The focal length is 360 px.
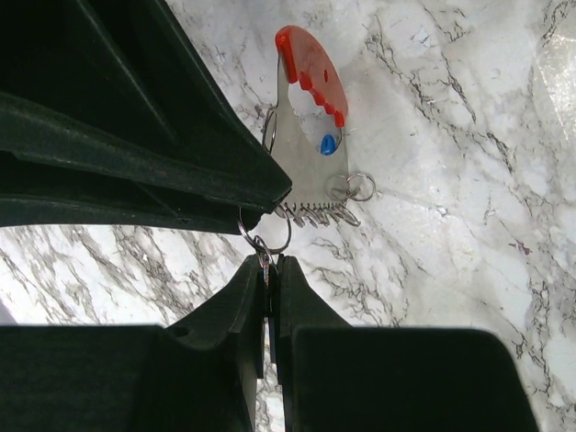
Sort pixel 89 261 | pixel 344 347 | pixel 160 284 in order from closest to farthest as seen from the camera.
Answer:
1. pixel 344 347
2. pixel 160 284
3. pixel 89 261

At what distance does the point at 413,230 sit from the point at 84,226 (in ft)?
1.109

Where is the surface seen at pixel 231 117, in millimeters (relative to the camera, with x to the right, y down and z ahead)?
(-18, -32, 117)

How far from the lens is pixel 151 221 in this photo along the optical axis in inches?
4.52

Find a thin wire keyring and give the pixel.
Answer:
(265, 235)

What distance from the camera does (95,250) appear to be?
1.307 ft

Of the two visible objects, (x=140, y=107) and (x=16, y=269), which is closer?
(x=140, y=107)

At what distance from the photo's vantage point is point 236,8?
0.819ft

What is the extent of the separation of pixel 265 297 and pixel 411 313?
216mm

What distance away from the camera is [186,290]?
37.3 cm

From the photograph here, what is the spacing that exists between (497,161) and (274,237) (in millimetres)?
176

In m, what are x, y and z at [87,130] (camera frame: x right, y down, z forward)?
(-0.047, -0.020, 0.085)

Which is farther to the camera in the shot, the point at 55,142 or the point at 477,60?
the point at 477,60

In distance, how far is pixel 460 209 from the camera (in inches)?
9.83

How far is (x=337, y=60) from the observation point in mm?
240

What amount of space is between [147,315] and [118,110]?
36.2 cm

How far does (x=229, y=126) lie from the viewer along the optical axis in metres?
0.117

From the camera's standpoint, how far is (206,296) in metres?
0.366
